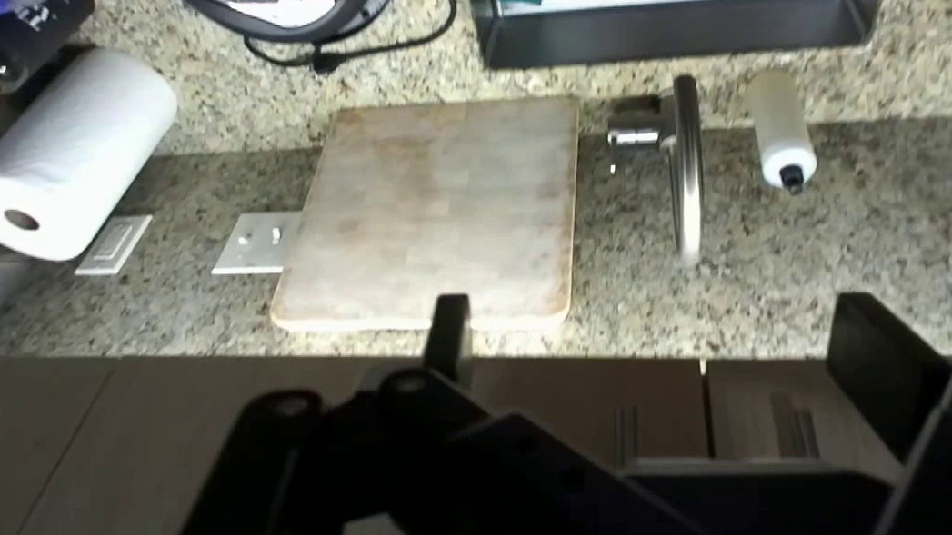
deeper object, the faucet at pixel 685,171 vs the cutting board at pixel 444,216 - The cutting board
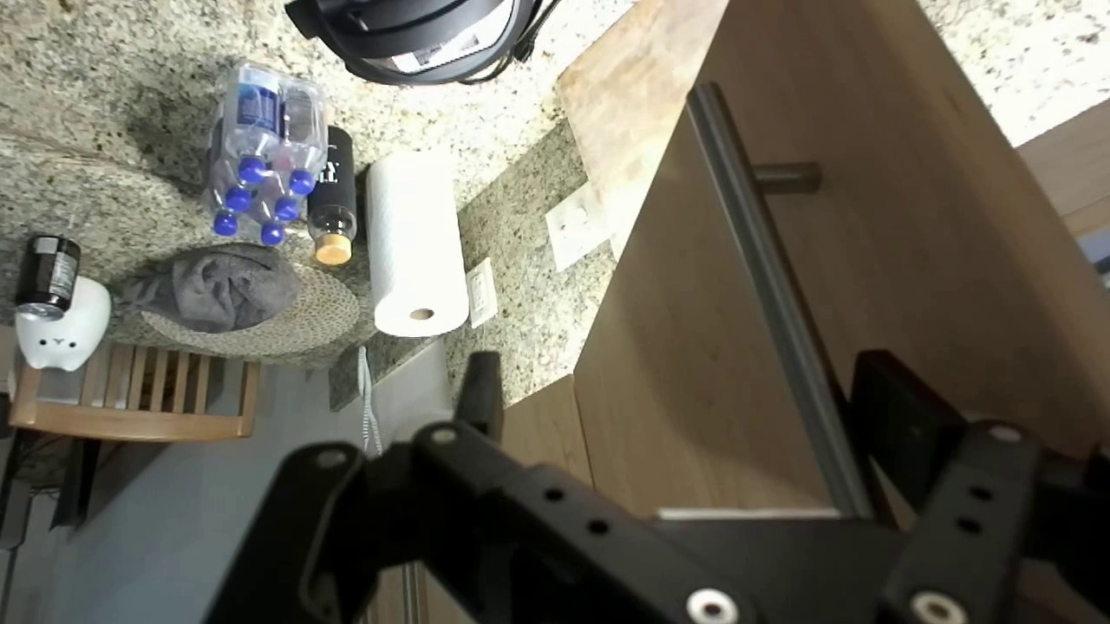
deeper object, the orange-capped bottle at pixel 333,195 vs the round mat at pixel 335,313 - The round mat
